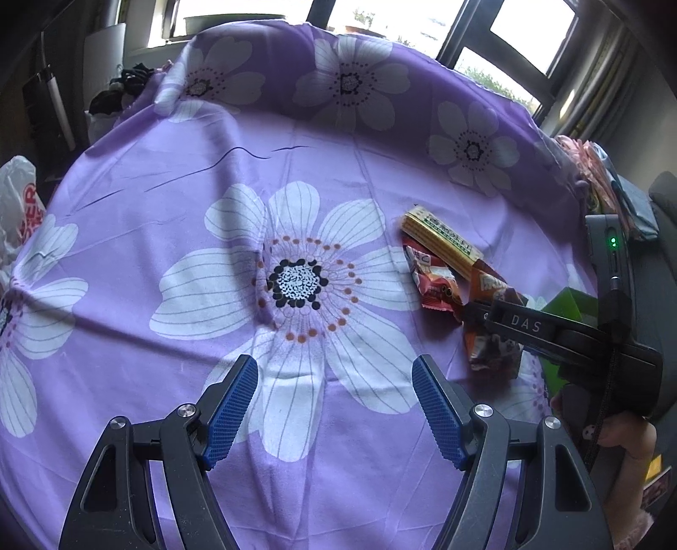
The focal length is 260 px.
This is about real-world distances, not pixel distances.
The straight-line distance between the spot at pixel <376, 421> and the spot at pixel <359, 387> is 2.6 cm.
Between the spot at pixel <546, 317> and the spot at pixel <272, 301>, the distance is 17.7 cm.
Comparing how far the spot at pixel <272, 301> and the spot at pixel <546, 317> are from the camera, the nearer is the spot at pixel <546, 317>.
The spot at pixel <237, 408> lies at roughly 8.9 cm from the camera.
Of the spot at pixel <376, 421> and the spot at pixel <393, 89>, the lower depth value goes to the spot at pixel <376, 421>.
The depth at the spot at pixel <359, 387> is 16.2 cm.
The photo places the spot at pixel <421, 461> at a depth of 13.9 cm.
